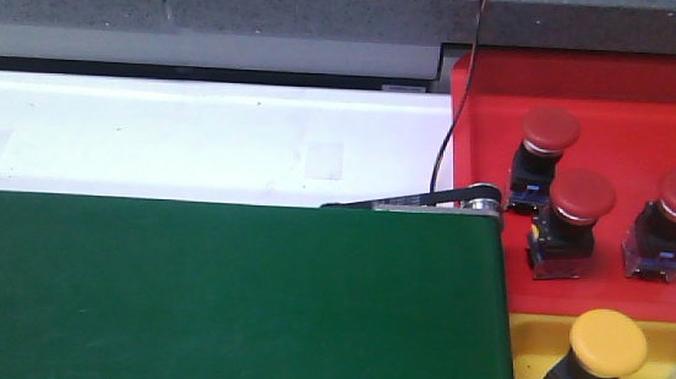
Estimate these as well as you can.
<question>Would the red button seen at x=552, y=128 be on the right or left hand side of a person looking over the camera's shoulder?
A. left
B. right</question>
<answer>B</answer>
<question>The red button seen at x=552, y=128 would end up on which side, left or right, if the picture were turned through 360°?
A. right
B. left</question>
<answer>A</answer>
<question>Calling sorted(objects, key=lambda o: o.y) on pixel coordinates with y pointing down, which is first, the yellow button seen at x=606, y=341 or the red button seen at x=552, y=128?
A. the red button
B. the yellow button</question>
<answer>A</answer>
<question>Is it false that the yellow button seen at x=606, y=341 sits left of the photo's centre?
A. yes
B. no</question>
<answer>A</answer>
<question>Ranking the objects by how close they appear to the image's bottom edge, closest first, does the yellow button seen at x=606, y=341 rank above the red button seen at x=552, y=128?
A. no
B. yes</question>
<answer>B</answer>
